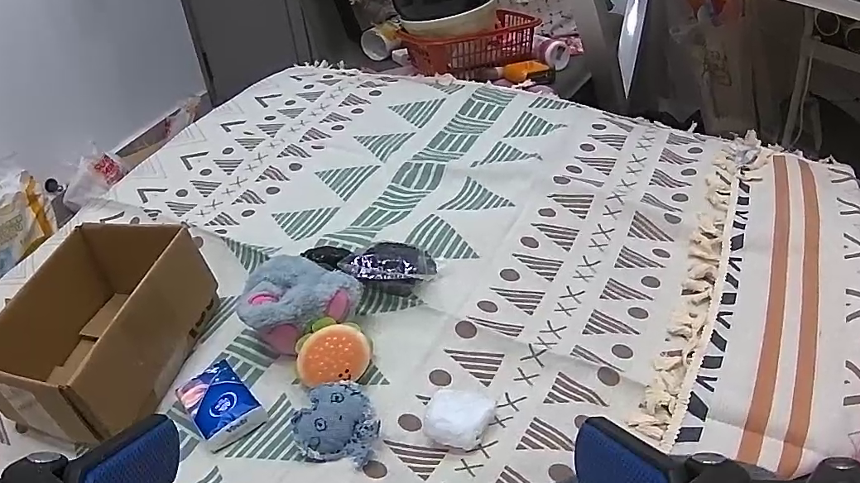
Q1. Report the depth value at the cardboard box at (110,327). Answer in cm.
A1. Approximately 43.8 cm.

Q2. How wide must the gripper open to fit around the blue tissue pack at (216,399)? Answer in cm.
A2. I'd estimate 5.0 cm.

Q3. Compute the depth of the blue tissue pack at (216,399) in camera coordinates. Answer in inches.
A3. About 18.0 in.

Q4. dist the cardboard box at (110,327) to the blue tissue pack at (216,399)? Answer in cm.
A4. That's roughly 9.8 cm.

